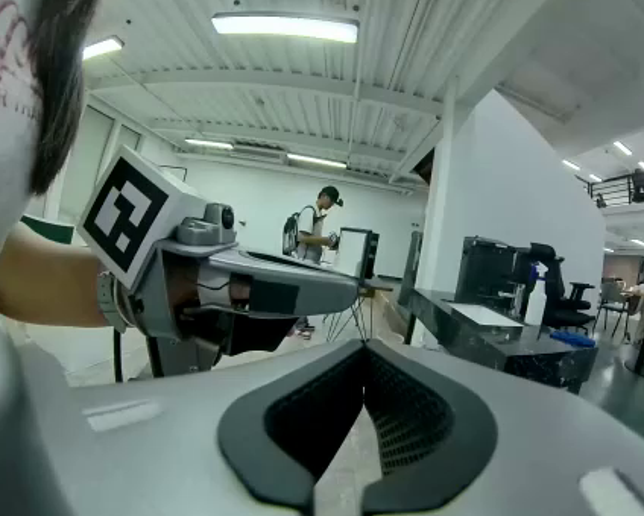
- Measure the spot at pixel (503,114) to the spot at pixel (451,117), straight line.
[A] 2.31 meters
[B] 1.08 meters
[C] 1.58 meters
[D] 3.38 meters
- [C] 1.58 meters
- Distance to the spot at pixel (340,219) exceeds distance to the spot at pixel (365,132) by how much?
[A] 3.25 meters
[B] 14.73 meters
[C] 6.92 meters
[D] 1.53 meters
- [D] 1.53 meters
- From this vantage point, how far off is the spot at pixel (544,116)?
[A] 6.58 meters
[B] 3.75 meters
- [B] 3.75 meters
